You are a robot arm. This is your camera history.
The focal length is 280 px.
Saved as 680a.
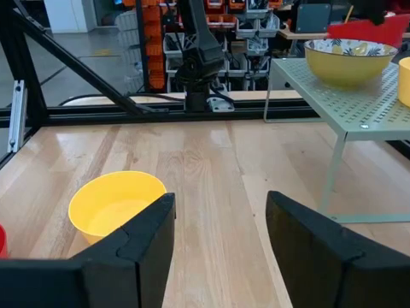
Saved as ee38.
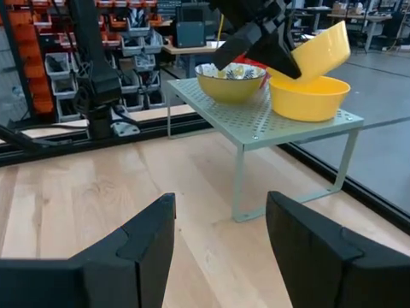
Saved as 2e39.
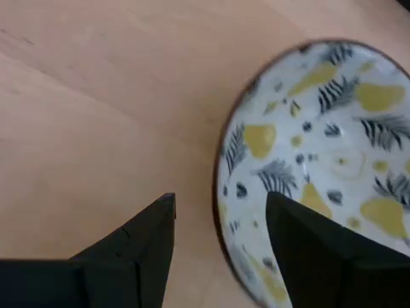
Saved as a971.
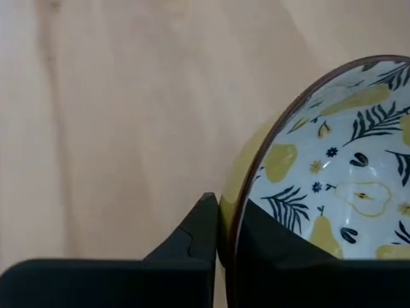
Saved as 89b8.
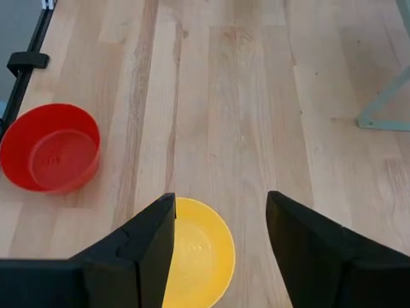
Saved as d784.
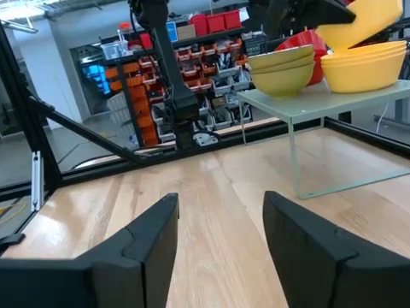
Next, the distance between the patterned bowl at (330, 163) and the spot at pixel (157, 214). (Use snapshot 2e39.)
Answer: 5.6 inches
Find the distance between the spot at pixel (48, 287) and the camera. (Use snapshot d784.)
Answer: 1.3 inches
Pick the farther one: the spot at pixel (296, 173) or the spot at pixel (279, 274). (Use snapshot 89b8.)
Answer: the spot at pixel (296, 173)
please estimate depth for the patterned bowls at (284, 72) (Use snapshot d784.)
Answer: 18.5 inches
